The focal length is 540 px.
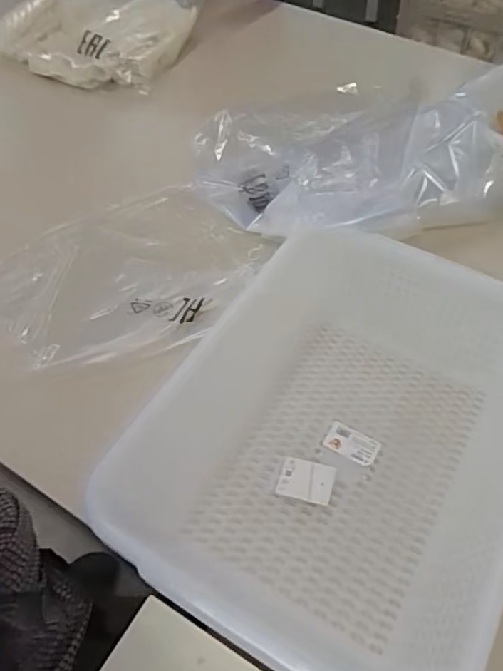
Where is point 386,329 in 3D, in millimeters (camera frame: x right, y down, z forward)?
(172, -8, 672)

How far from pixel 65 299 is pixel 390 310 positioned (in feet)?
1.478

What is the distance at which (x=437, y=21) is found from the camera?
1557 millimetres

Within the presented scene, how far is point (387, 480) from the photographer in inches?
22.88

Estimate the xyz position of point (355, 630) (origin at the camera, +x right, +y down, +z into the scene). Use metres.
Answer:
(0.098, 0.276, 0.505)

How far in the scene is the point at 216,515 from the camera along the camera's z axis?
57.9 cm

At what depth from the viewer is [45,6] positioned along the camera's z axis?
1066 millimetres

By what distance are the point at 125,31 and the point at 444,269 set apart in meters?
0.796

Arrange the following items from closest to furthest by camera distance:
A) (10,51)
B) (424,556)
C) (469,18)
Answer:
1. (424,556)
2. (10,51)
3. (469,18)

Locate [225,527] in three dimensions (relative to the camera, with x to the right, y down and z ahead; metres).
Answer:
(-0.026, 0.200, 0.572)

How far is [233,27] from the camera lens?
1197 mm

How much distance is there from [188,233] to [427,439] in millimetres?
462

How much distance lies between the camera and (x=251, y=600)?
1.716 ft

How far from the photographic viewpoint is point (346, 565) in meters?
0.539

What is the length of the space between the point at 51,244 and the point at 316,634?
644 mm

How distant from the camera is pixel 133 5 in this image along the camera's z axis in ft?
3.340

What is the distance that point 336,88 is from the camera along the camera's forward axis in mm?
1031

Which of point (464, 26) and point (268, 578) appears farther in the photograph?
point (464, 26)

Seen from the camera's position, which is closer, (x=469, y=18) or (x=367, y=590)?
(x=367, y=590)

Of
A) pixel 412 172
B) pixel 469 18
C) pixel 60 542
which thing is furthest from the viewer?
pixel 469 18

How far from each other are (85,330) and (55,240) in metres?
0.187

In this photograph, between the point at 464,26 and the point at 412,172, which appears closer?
the point at 412,172
